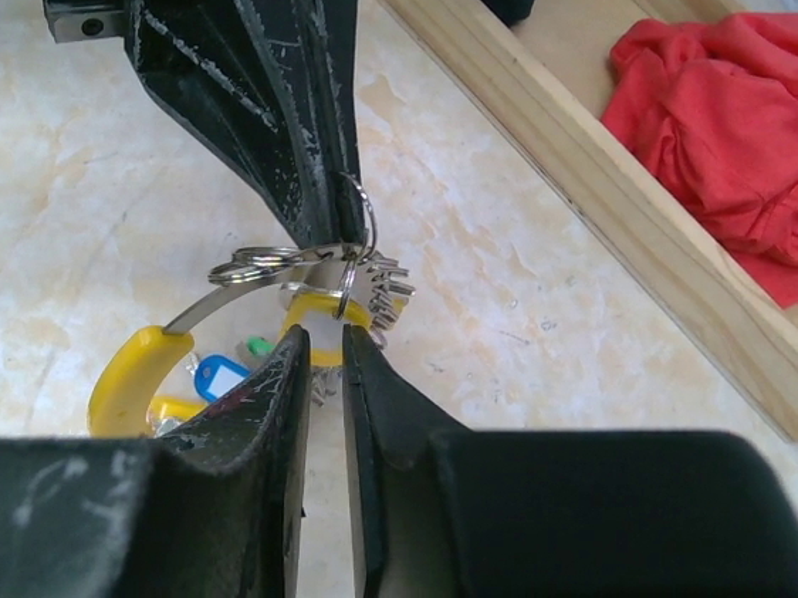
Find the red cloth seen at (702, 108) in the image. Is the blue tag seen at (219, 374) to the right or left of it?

Left

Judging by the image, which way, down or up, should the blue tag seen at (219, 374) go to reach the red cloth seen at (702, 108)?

Up

